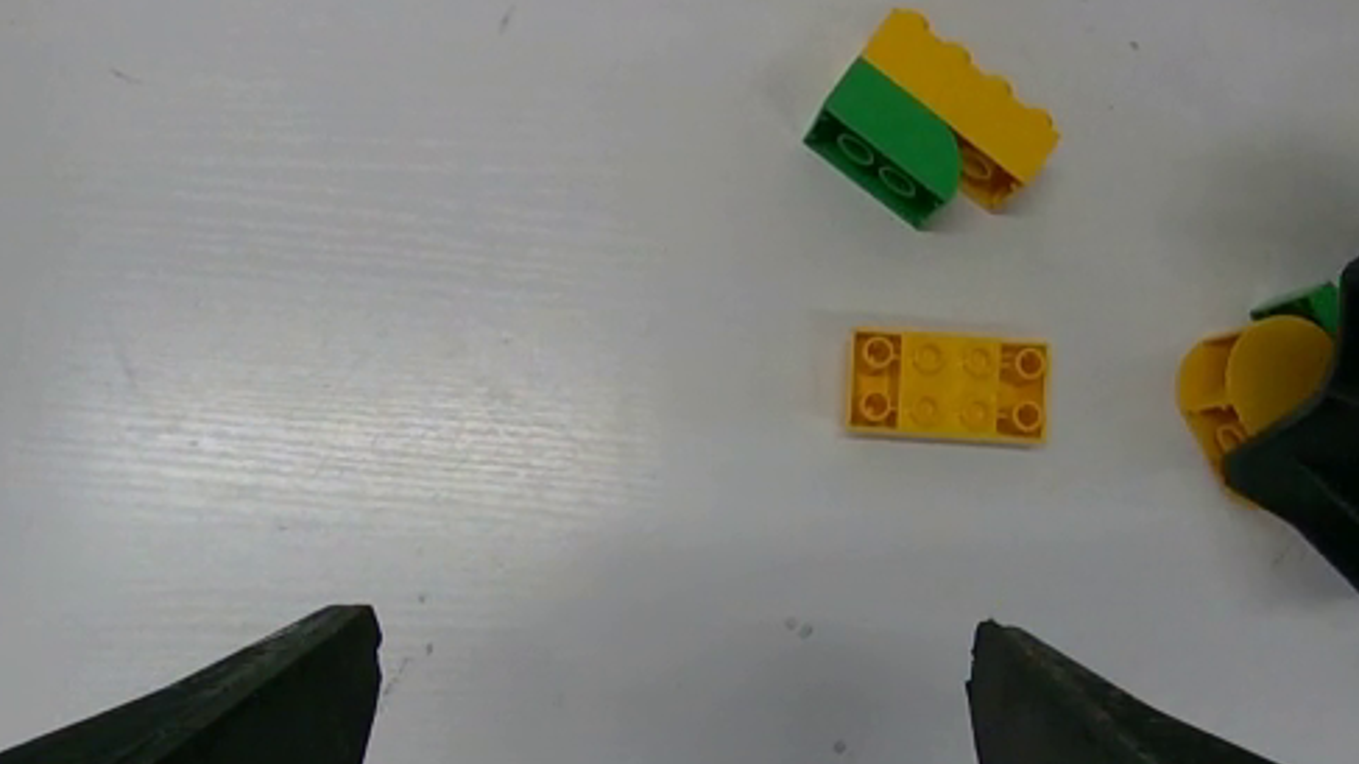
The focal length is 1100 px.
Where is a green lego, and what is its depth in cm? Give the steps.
Location: (874, 132)
Endpoints: (830, 97), (953, 193)
Apparent size = √((953 − 830)² + (193 − 97)²) = 156 px
Actual size ≈ 4.6 cm
Depth = focal length × actual size ÷ apparent size = 1100 × 4.6 ÷ 156 = 32.4 cm
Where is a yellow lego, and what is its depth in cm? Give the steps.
Location: (944, 386)
Endpoints: (850, 379), (1045, 392)
Apparent size = √((1045 − 850)² + (392 − 379)²) = 195 px
Actual size ≈ 6.2 cm
Depth = focal length × actual size ÷ apparent size = 1100 × 6.2 ÷ 195 = 35.0 cm
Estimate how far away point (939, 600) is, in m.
0.354
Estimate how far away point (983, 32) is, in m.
0.356
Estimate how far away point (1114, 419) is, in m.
0.361
